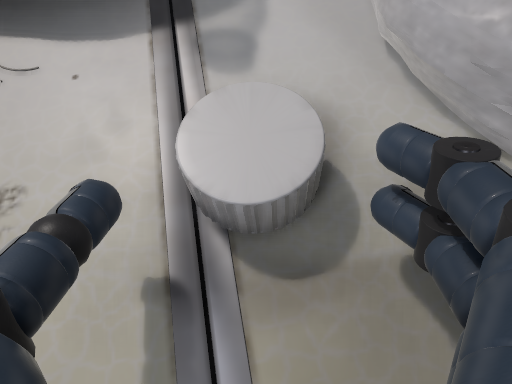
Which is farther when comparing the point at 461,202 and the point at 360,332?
the point at 360,332

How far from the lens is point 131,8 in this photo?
23.4 cm

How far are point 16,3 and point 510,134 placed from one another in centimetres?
30.4

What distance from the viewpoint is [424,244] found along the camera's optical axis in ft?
0.358

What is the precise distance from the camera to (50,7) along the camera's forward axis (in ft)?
0.787

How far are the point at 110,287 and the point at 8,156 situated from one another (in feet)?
0.310

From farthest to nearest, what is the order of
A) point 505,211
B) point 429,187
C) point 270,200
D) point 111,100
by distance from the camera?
point 111,100, point 270,200, point 429,187, point 505,211

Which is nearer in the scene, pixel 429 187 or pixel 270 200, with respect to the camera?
pixel 429 187

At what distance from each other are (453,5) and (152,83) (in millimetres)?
151

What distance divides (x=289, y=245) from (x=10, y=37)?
221mm

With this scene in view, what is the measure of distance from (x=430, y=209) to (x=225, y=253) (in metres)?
0.081

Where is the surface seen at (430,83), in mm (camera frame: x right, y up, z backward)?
(85, 53, -175)

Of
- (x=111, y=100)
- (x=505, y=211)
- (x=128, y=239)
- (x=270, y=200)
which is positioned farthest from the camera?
(x=111, y=100)

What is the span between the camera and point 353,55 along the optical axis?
0.666 feet

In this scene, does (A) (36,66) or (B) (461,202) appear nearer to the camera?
(B) (461,202)

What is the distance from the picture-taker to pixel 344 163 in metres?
0.171

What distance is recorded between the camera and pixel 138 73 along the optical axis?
20.7 centimetres

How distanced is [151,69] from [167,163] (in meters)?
0.067

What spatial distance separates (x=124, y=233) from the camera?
0.528 feet

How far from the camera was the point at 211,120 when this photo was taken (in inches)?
5.88

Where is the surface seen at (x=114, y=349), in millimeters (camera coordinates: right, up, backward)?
(-54, -60, -139)

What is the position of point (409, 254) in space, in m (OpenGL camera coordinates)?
(0.063, -0.026, -0.149)

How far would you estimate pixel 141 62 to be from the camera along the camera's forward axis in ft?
0.691
